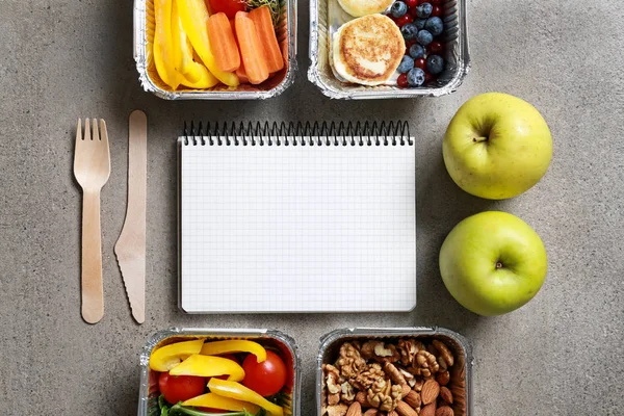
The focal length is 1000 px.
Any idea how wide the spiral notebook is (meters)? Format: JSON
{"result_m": 0.186}
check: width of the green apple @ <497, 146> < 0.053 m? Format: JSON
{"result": false}
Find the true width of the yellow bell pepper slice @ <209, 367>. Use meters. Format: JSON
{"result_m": 0.015}
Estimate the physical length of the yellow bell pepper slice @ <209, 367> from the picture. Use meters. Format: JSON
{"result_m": 0.053}
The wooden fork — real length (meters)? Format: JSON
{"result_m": 0.160}
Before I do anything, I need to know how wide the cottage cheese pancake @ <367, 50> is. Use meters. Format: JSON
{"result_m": 0.058}
